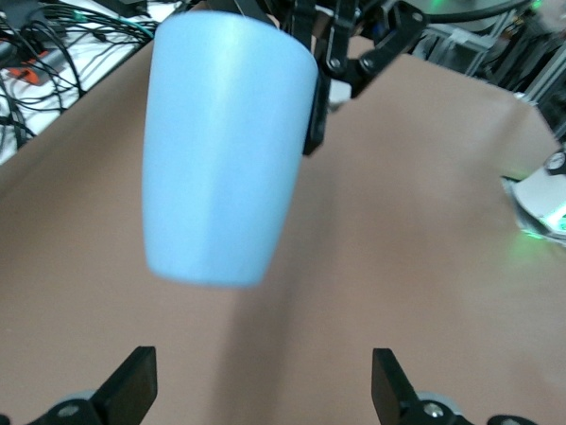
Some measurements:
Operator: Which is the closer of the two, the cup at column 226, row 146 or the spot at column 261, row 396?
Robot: the cup at column 226, row 146
